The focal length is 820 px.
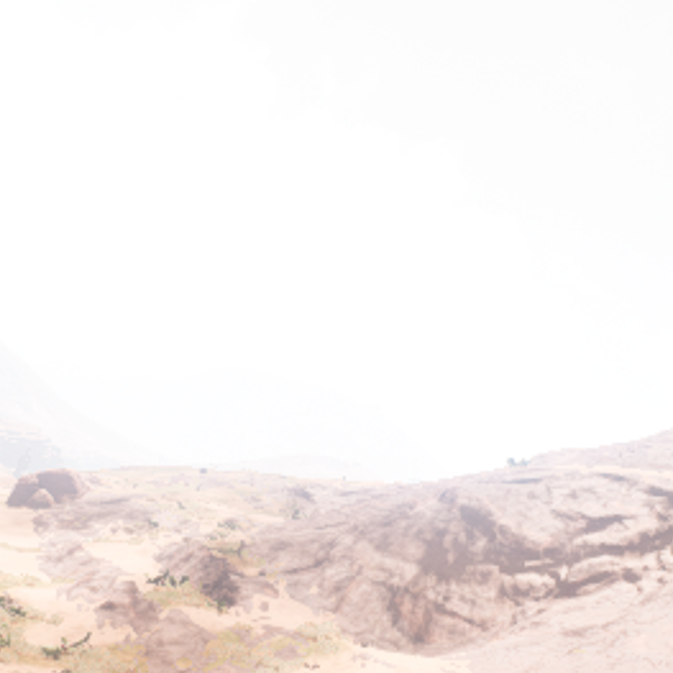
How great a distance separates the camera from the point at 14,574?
2600 cm

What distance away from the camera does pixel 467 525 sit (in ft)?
87.8

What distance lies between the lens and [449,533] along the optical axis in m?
26.7

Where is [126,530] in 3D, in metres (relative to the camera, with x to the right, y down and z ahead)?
(-9.12, 8.56, 34.02)

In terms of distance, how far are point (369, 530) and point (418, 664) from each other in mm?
9143

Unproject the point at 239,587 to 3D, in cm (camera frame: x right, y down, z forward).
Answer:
(-313, 808, 2511)

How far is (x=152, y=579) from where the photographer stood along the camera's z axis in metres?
24.1

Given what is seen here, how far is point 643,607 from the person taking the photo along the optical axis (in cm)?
1989

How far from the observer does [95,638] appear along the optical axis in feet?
66.0

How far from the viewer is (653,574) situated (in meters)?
21.3

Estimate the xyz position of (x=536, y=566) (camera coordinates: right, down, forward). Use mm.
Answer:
(5759, 6878, 23840)

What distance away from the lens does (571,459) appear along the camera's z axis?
41533 millimetres

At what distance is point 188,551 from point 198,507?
1314 cm

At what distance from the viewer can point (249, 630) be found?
67.2 feet

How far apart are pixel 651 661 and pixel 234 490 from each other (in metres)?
33.9
